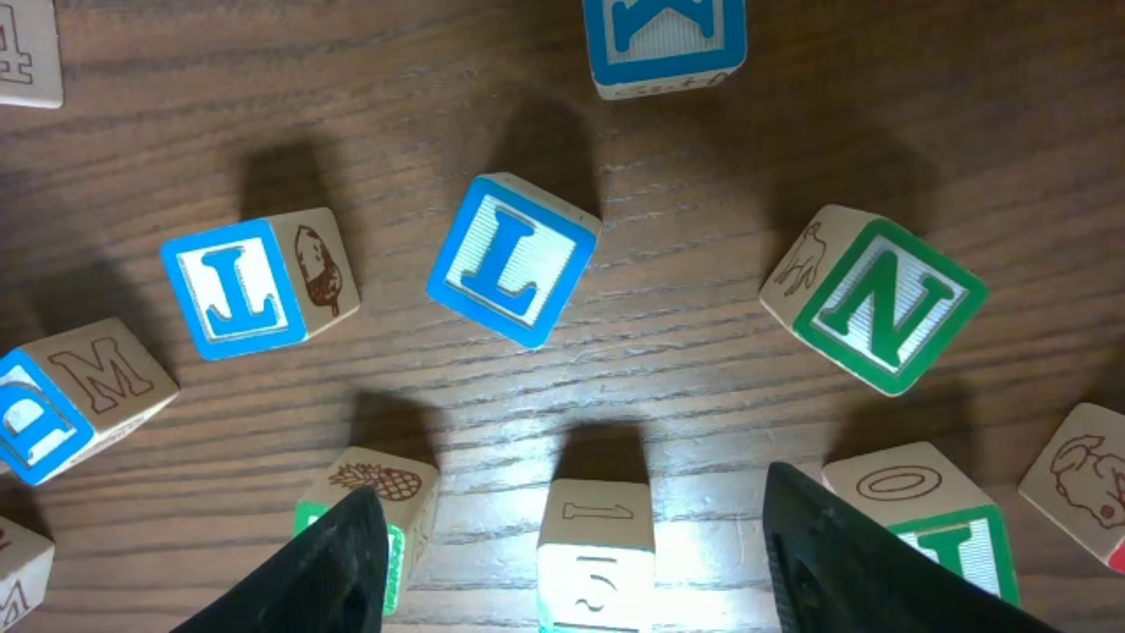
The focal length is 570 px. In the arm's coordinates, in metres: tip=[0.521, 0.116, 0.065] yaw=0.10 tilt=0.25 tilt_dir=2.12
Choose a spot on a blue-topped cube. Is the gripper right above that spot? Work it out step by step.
Blue-topped cube: pixel (517, 252)
Spot straight below the gripper: (584, 386)
Gap right in the picture ≈ -0.013 m
Gap up in the picture ≈ 0.041 m
Picture right, in the arm's axes = (cos(yaw), sin(yaw)) = (cos(0.10), sin(0.10)) = (0.995, 0.100)
Picture up, in the arm's axes = (-sin(yaw), cos(yaw)) = (-0.100, 0.995)
Move = gap right × picture right + gap up × picture up = -0.013 × (0.995, 0.100) + 0.041 × (-0.100, 0.995) = (-0.017, 0.039) m
Goal = tip + move = (0.521, 0.116) + (-0.017, 0.039) = (0.504, 0.155) m
Length of the move = √((-0.017)² + 0.039²) = 0.043 m
Lined up (within 0.02 m)? 0.043 ≥ 0.02, so no
